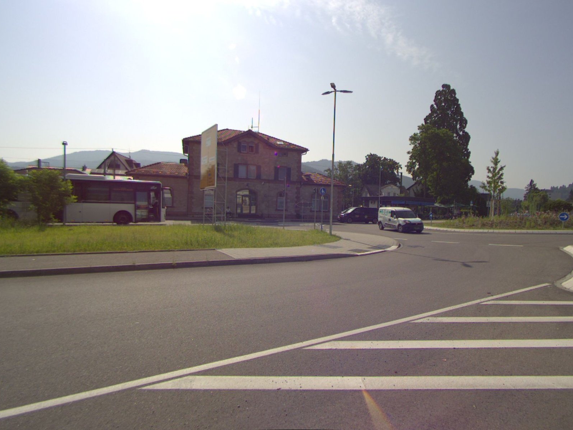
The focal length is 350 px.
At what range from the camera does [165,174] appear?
41727 millimetres

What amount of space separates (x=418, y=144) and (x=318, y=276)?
63.0 m

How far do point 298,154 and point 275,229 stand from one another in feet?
91.3

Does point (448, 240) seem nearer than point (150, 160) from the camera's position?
Yes

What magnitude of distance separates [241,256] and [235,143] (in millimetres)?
33927

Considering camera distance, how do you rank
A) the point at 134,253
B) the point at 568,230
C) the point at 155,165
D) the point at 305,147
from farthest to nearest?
the point at 305,147, the point at 155,165, the point at 568,230, the point at 134,253

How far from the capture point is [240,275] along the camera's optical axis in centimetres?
847

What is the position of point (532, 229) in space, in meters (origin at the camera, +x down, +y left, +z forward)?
(0.93, -17.00, 23.62)

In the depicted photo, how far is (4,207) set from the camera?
1752cm

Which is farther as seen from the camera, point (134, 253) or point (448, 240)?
point (448, 240)

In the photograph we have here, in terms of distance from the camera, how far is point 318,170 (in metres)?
49.3

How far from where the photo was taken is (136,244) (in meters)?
11.9

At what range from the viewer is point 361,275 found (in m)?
8.63

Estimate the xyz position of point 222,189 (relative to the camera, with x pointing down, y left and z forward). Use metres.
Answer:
(-3.04, 7.75, 43.17)

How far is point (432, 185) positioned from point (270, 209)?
3750 centimetres

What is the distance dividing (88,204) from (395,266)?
803 inches

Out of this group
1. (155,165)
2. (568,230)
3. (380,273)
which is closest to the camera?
(380,273)

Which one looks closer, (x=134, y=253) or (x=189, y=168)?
(x=134, y=253)

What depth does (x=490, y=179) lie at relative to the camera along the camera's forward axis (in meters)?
33.4

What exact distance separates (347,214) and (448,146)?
3278 centimetres

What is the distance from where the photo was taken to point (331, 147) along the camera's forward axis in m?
20.1

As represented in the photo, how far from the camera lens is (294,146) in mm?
44789

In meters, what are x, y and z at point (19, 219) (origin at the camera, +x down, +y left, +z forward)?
(0.21, 13.17, 17.96)
